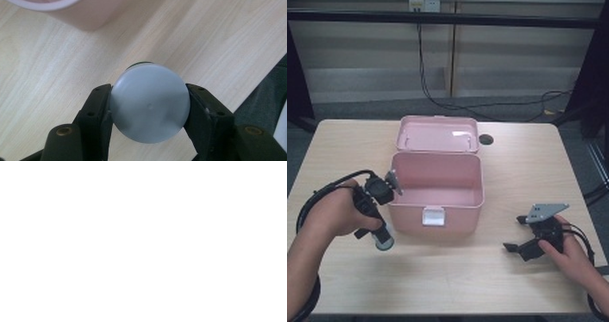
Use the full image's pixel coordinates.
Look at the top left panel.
- Give your best guess for how wide the pale grey rounded cap at (150, 102) is. Tell me briefly.
- Side to side, the width of the pale grey rounded cap at (150, 102) is about 4.0cm.
